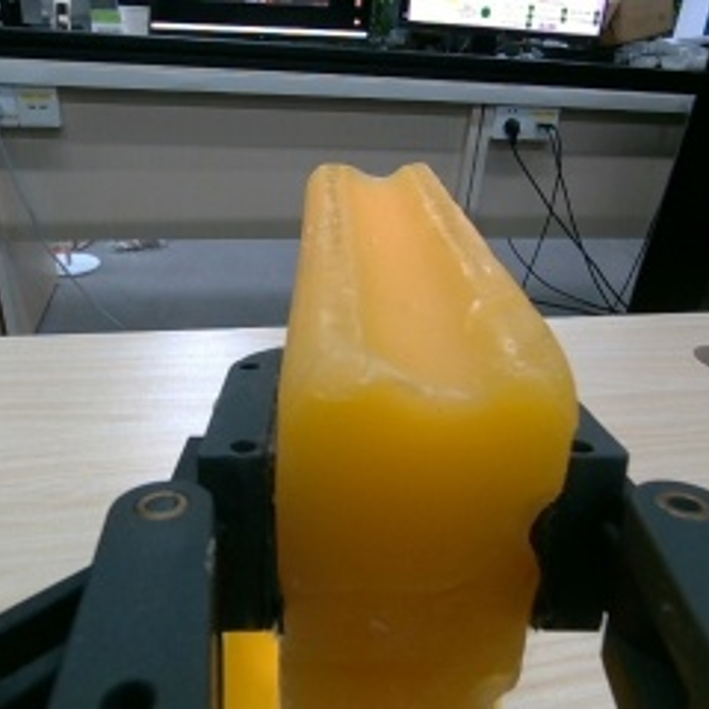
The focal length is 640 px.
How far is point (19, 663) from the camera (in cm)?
6.4
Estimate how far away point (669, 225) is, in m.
1.46
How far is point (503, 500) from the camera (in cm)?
7.0
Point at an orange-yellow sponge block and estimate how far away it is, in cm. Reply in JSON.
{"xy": [429, 406], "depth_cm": 6.6}
